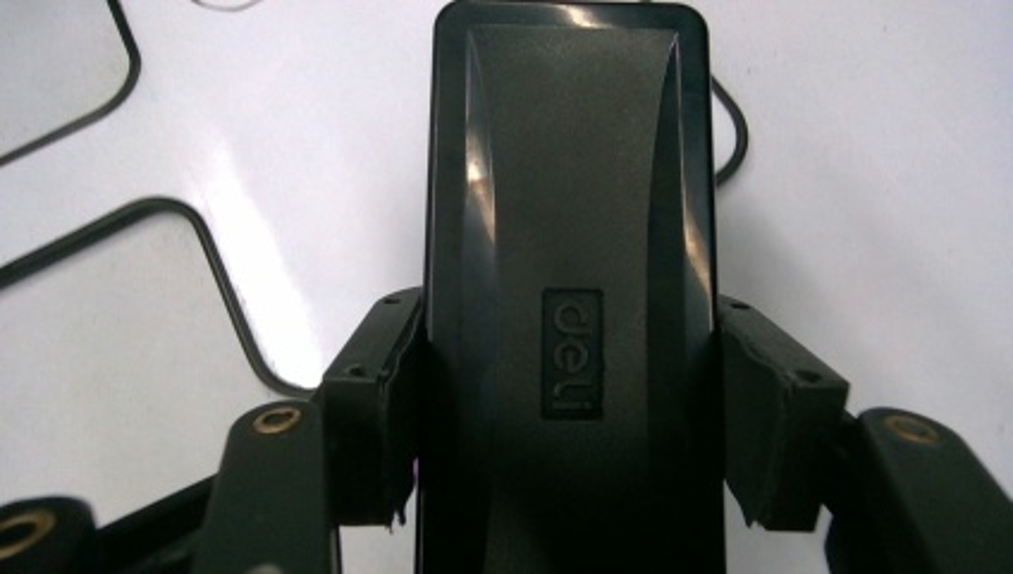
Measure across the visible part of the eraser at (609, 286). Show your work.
True size: about 4.4 cm
Opposite edges: (426, 286), (715, 286)
Apparent size = 715 - 426 = 289 px
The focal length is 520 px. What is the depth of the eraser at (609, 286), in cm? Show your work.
Distance from the camera = focal length * true size / apparent size = 520 * 4.4 / 289 = 7.9 cm
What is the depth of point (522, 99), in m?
0.08
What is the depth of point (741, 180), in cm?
15.5
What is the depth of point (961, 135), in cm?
15.6
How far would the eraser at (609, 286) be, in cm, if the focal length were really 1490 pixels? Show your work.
Distance from the camera = focal length * true size / apparent size = 1490 * 4.4 / 289 = 22.7 cm
